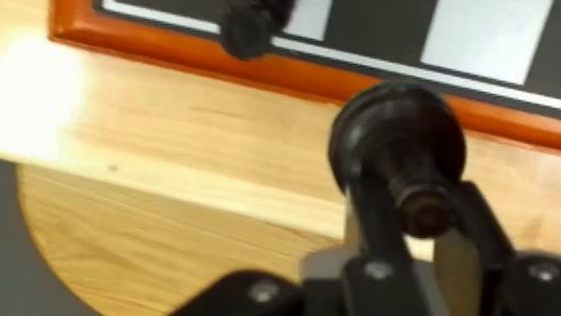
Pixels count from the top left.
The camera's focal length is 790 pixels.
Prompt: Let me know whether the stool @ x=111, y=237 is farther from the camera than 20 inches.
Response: yes

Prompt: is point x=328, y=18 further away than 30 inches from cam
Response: no

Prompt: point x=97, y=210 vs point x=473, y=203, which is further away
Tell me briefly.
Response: Point x=97, y=210.

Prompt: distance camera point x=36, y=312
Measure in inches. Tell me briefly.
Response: 67.6 inches, roughly.

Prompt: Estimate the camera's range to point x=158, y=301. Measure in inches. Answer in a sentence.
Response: I'd estimate 31.3 inches.

